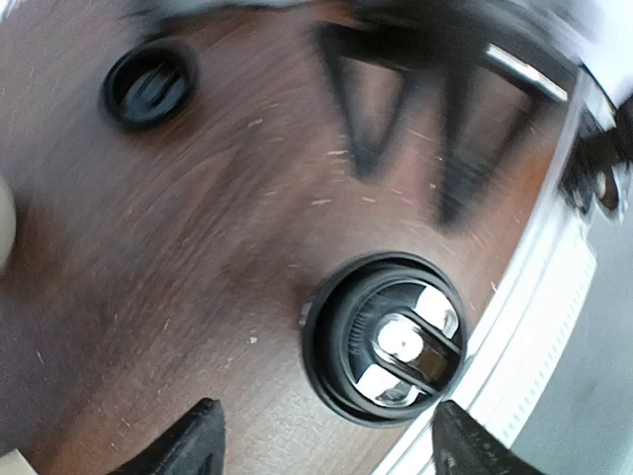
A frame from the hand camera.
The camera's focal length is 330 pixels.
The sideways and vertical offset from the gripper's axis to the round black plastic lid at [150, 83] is 162 mm to the left and 119 mm up.
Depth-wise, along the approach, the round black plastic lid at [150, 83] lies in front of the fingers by 224 mm.
